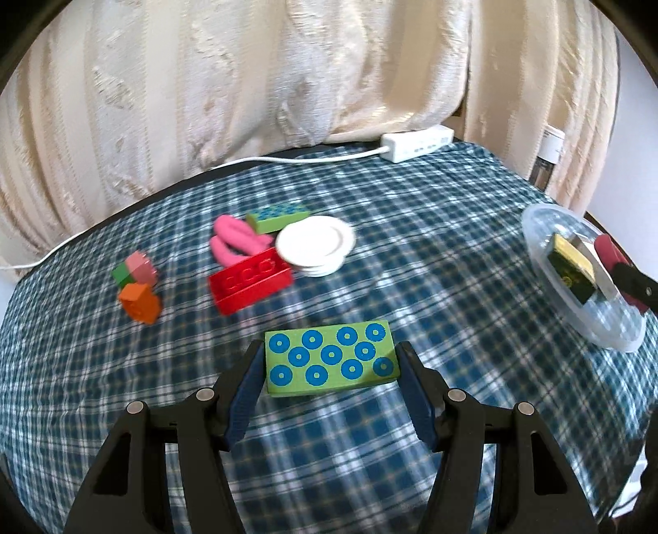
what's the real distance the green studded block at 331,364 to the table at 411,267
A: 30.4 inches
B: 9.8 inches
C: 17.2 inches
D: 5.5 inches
D
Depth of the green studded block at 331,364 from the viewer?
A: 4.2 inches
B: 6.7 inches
A
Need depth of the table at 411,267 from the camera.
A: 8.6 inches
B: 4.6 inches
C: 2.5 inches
A
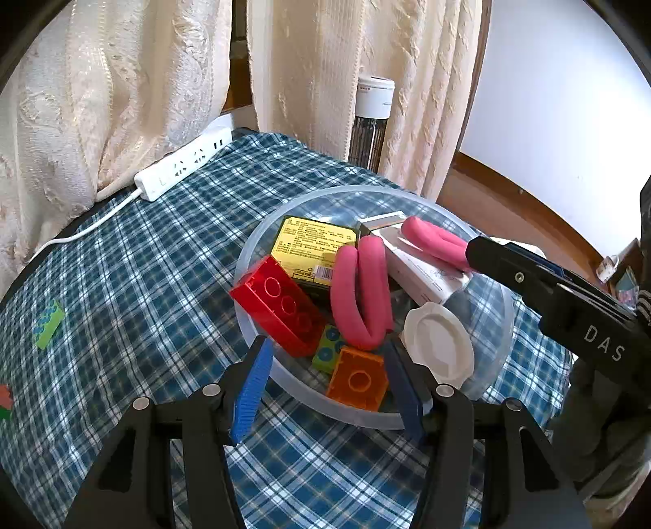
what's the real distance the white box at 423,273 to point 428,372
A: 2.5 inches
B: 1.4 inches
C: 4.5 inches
C
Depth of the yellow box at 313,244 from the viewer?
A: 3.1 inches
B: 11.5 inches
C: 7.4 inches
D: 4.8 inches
C
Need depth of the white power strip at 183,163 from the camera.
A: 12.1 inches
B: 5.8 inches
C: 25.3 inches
A
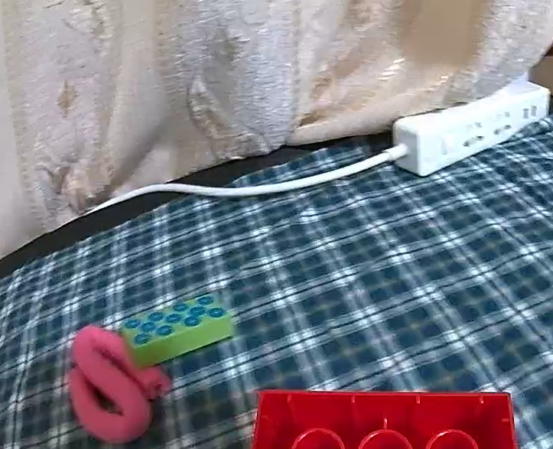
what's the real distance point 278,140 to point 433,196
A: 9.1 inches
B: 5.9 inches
B
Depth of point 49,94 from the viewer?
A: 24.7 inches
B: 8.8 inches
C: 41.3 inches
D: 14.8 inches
D
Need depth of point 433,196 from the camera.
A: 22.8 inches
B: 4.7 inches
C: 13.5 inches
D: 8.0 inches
C
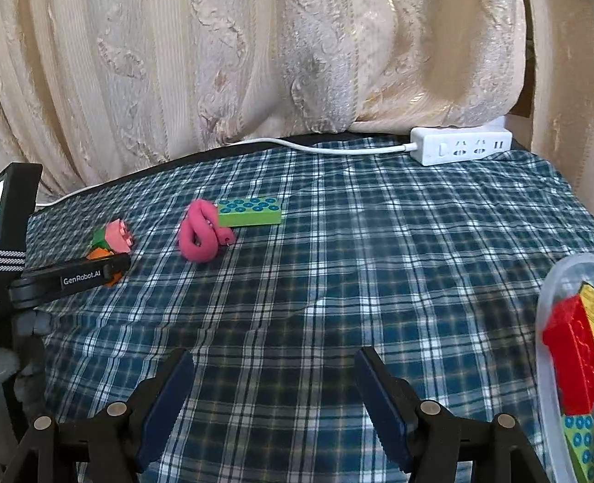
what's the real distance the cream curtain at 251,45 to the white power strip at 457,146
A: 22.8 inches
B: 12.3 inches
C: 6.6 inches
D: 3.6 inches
B
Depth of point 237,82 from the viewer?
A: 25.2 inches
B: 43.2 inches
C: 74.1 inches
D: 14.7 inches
D
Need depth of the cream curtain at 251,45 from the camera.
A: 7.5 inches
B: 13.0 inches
B
